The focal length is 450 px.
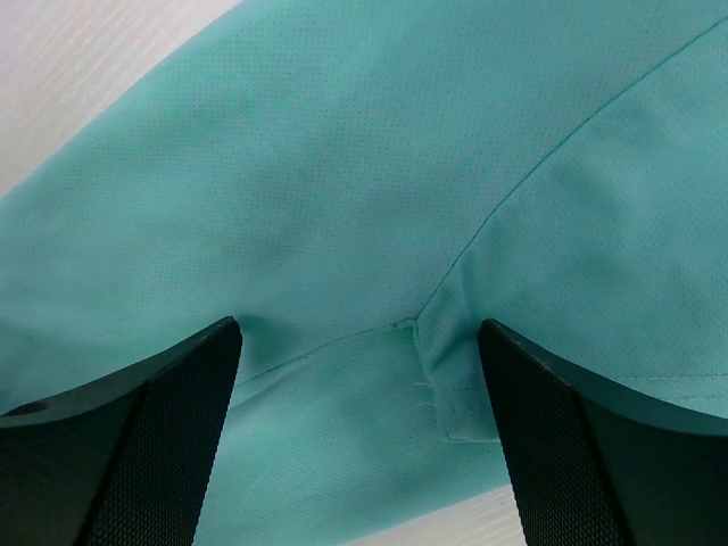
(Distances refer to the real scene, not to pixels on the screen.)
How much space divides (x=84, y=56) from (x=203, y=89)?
4.4cm

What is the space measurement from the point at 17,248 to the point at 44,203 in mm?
24

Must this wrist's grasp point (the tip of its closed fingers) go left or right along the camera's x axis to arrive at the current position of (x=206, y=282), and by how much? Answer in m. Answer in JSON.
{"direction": "left", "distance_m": 0.054}

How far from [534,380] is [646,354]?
2.11 inches

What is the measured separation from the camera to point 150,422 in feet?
0.29

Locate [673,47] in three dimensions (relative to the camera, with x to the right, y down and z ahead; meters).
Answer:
(0.083, -0.061, 0.118)

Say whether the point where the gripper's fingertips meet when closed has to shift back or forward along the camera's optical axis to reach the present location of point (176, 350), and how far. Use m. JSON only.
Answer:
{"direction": "back", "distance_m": 0.040}

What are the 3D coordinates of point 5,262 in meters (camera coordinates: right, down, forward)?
(-0.143, -0.004, 0.174)

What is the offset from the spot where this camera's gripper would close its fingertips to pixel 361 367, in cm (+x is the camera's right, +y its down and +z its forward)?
(0.1, 1.5, 0.4)

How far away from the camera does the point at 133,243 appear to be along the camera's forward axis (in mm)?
162

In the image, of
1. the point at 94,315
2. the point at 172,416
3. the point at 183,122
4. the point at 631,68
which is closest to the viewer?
the point at 172,416

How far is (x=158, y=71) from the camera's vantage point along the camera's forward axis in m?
0.14

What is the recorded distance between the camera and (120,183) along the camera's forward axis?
157 millimetres

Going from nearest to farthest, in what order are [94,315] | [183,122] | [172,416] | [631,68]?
[172,416], [631,68], [183,122], [94,315]

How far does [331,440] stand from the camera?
6.20 inches

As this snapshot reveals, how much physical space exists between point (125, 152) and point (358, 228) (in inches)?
3.41

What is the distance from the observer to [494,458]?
145 millimetres

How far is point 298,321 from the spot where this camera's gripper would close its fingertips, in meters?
0.02

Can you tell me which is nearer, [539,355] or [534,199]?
[539,355]

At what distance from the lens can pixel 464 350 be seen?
0.470ft

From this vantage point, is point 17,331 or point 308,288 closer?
point 308,288

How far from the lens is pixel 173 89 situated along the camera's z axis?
14.6cm

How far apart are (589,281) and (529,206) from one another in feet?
0.10

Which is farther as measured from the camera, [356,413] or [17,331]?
[17,331]

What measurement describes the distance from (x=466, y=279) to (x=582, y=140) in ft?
0.17

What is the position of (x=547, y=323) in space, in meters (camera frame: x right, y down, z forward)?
(0.056, 0.016, 0.137)

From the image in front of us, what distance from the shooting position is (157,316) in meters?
0.17
